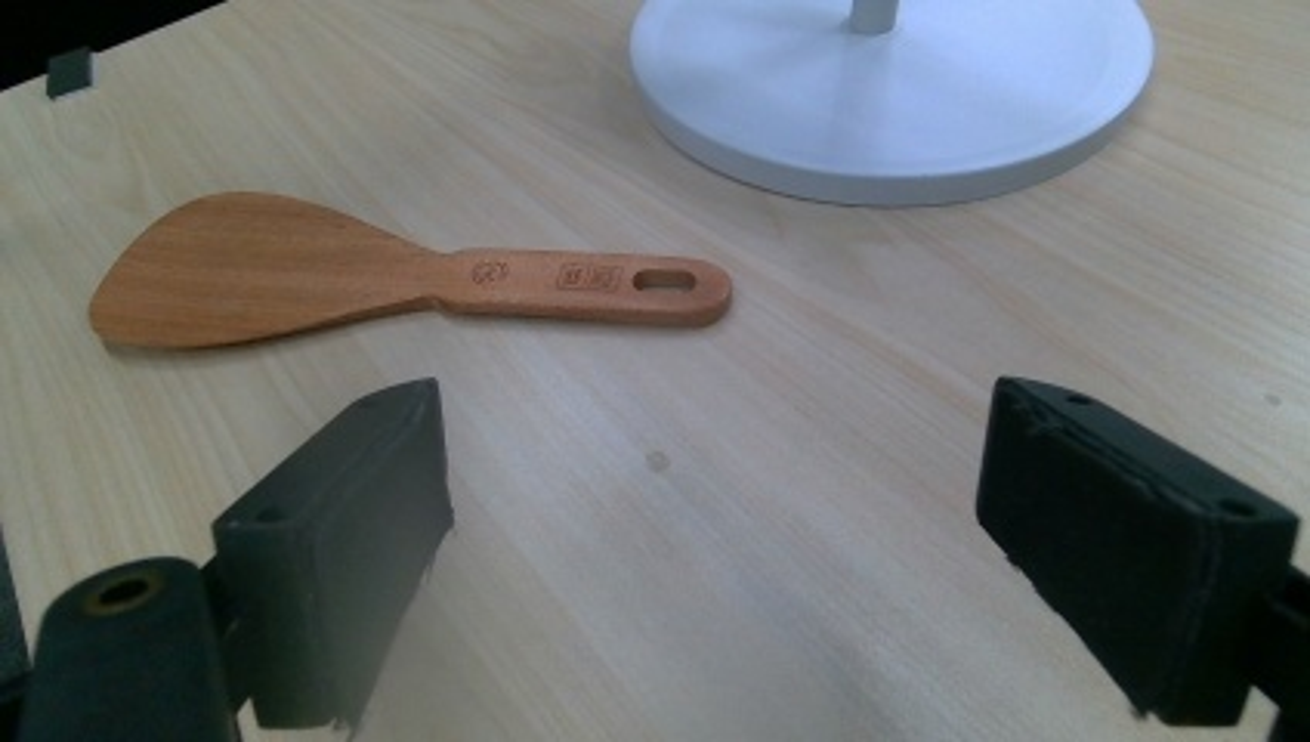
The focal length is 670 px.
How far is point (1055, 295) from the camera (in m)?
0.20
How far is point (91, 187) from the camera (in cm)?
29.0
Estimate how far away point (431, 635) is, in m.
0.16
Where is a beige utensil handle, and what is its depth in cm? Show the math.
Location: (644, 289)
Opposite edges: (447, 277), (728, 294)
Size in the image = √((728 − 447)² + (294 − 277)²) = 282 px
Actual size ≈ 9.2 cm
Distance from the camera = focal length × actual size ÷ size in the image = 670 × 9.2 ÷ 282 = 21.9 cm
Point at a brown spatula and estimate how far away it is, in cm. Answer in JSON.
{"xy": [257, 267], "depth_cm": 23.8}
